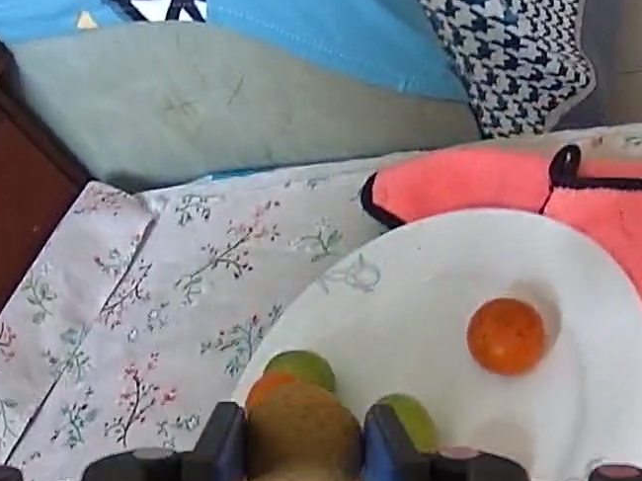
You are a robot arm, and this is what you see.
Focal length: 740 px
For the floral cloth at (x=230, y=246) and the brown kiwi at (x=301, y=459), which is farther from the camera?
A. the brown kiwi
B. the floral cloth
B.
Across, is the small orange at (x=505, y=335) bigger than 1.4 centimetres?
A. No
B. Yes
B.
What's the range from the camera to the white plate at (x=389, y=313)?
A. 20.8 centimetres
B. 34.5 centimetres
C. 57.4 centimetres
B.
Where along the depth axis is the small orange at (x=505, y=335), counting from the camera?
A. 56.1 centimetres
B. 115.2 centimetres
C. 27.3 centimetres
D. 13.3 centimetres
C.
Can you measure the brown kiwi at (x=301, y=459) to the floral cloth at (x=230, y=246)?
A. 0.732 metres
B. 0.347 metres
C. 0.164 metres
B.
